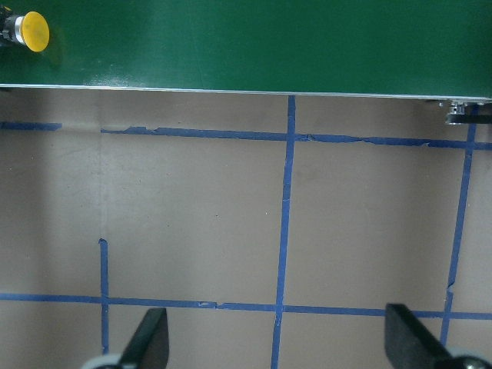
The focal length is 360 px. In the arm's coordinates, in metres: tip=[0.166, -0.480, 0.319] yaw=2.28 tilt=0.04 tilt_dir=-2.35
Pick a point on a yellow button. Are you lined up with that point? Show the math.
Yellow button: pixel (34, 31)
Going straight down, the gripper lands at: (258, 209)
Gap right in the picture ≈ -0.230 m
Gap up in the picture ≈ 0.207 m
Picture right, in the arm's axes = (cos(yaw), sin(yaw)) = (cos(2.28), sin(2.28)) = (-0.651, 0.759)
Picture up, in the arm's axes = (-sin(yaw), cos(yaw)) = (-0.759, -0.651)
Move = gap right × picture right + gap up × picture up = -0.230 × (-0.651, 0.759) + 0.207 × (-0.759, -0.651) = (-0.007, -0.309) m
New position = tip + move = (0.166, -0.480) + (-0.007, -0.309) = (0.159, -0.789) m
Distance to move = √((-0.007)² + (-0.309)²) = 0.309 m
Lined up (within 0.02 m)? 0.309 ≥ 0.02, so no
